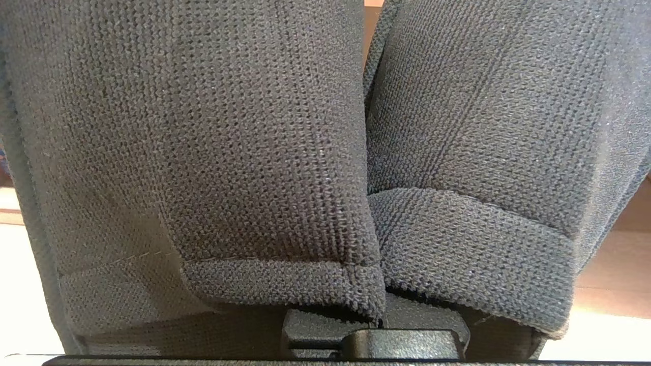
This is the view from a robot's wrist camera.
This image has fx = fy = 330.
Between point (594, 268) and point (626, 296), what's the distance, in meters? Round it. 0.08
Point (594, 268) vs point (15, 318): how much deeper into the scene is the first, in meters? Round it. 0.12
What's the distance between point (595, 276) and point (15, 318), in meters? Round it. 1.38
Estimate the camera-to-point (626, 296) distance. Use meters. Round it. 0.79
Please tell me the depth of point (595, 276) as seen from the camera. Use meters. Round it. 0.82
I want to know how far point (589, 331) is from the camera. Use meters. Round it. 0.73
